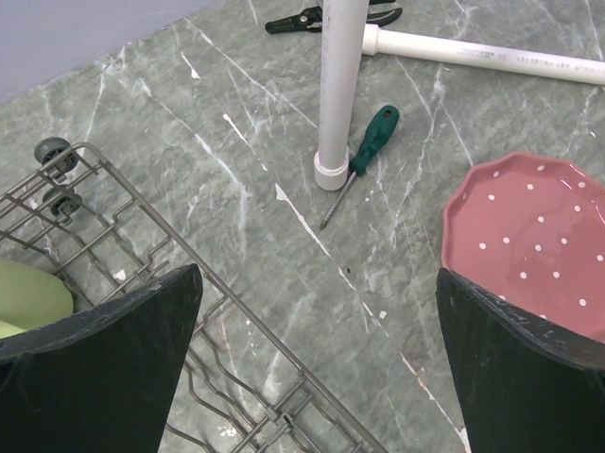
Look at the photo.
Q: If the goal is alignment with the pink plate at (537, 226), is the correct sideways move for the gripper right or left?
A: Right
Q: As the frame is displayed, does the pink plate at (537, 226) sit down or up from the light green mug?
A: Up
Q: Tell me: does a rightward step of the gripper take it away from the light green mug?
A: Yes
